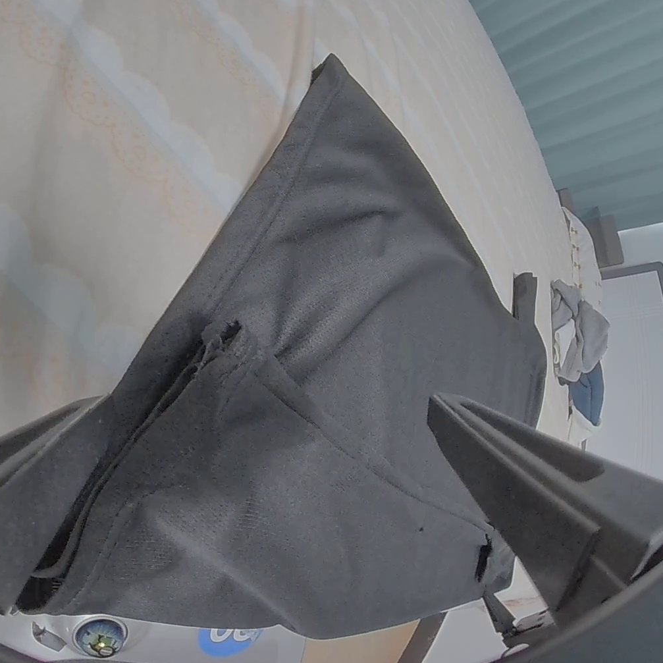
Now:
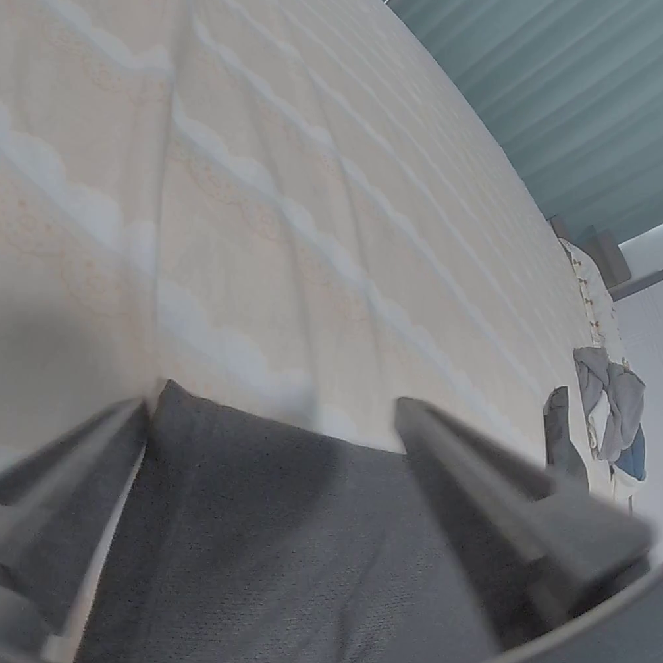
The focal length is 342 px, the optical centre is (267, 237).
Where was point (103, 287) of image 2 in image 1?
[292, 25]
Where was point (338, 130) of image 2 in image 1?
[390, 21]
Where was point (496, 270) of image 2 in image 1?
[488, 161]
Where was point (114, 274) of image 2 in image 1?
[296, 23]
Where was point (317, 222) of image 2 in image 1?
[376, 53]
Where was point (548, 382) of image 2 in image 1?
[520, 266]
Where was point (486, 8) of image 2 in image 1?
out of view
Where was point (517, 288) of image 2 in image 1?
[505, 188]
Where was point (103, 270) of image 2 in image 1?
[291, 20]
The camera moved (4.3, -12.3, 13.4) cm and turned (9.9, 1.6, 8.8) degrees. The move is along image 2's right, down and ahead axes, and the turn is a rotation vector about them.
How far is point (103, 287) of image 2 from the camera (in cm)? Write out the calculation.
In image 1: (292, 25)
Lens distortion: too large to triangulate
Depth ≈ 10.0 cm
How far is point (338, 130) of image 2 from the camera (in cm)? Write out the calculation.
In image 1: (390, 21)
Lens distortion: too large to triangulate
Depth ≈ 24.5 cm
